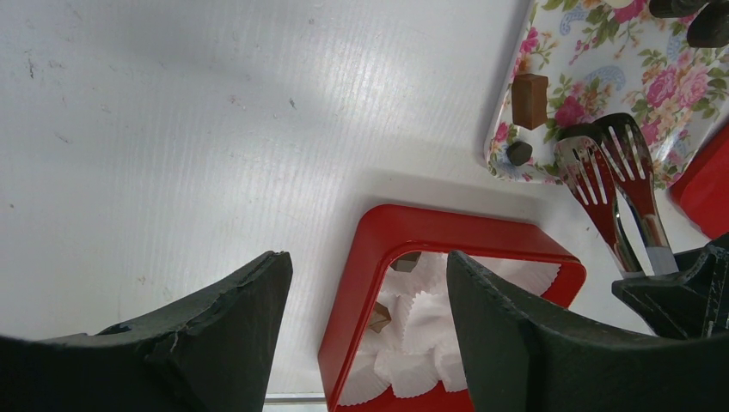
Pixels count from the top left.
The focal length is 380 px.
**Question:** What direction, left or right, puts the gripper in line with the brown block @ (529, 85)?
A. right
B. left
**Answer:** A.

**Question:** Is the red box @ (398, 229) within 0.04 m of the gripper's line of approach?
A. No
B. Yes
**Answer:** A.

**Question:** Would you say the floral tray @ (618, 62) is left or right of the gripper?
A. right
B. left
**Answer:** A.

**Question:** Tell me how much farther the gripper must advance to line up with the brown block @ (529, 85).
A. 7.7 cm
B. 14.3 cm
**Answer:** B.

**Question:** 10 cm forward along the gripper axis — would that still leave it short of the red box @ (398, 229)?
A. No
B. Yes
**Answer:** A.

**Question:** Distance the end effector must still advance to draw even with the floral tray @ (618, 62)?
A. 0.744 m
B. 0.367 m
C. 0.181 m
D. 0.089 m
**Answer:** C.

